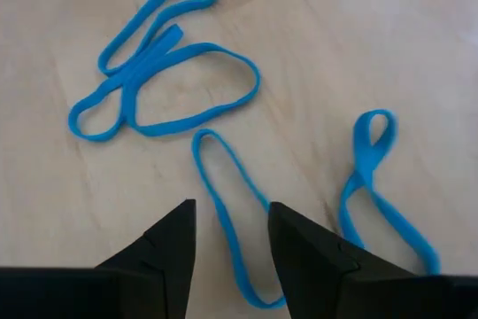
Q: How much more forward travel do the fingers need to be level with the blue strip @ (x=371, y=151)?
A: 1.6 centimetres
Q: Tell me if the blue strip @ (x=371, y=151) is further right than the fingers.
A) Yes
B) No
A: A
